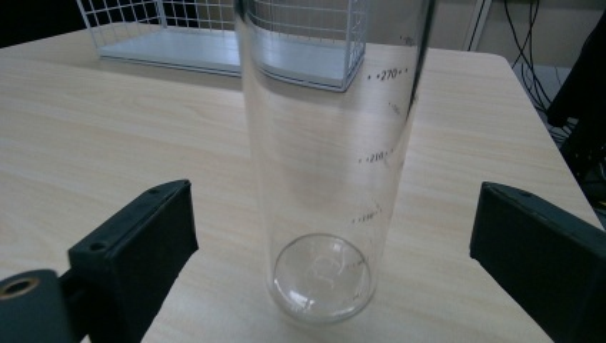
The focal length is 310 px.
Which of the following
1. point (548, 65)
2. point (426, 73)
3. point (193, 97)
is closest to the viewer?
point (193, 97)

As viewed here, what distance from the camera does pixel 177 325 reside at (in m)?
0.152

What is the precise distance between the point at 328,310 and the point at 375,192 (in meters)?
0.070

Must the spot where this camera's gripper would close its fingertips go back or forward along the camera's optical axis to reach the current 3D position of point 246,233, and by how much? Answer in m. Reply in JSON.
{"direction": "forward", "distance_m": 0.085}

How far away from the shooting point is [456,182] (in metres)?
0.240

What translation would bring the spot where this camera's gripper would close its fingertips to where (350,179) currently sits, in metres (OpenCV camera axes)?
(0.008, -0.004, -0.003)

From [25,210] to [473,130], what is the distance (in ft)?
1.229

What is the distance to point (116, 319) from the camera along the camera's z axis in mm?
61

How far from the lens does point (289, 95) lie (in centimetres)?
9.5

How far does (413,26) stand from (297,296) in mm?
122

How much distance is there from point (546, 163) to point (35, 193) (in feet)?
1.332

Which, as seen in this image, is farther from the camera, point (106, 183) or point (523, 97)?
point (523, 97)

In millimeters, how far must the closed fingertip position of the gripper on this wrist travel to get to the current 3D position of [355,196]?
11

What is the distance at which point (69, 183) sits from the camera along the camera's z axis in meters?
0.236

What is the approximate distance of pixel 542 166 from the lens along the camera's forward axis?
25.7 centimetres

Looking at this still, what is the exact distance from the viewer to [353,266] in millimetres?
135

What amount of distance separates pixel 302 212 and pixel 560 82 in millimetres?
1788

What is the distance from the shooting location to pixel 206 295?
0.164m

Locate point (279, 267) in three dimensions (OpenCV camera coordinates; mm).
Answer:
(-11, 45, 144)

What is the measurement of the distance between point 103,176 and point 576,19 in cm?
177.8

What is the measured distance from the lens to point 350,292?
14.6 centimetres

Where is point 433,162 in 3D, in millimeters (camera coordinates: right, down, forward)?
(110, -8, 261)

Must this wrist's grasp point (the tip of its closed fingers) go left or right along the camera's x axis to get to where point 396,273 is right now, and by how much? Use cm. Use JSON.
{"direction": "right", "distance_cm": 4.5}

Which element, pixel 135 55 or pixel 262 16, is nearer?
pixel 262 16

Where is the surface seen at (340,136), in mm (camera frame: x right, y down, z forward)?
(12, -11, 100)

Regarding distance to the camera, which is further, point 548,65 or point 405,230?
point 548,65

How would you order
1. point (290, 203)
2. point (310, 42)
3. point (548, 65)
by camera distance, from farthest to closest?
point (548, 65) > point (290, 203) > point (310, 42)
